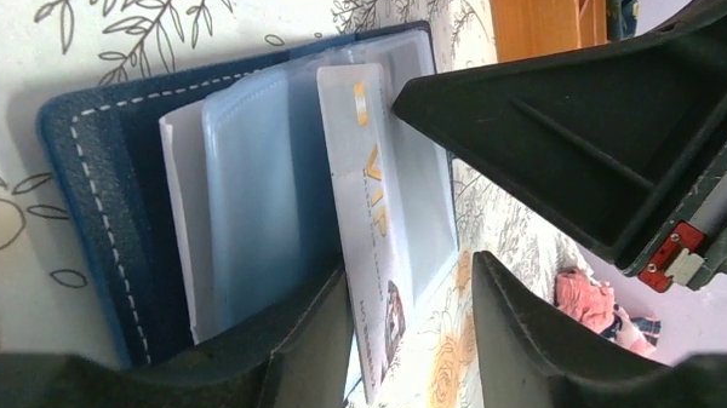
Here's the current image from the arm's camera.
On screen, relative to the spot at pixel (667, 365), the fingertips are higher.
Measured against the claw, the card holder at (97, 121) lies left.
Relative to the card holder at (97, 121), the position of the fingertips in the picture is lower.
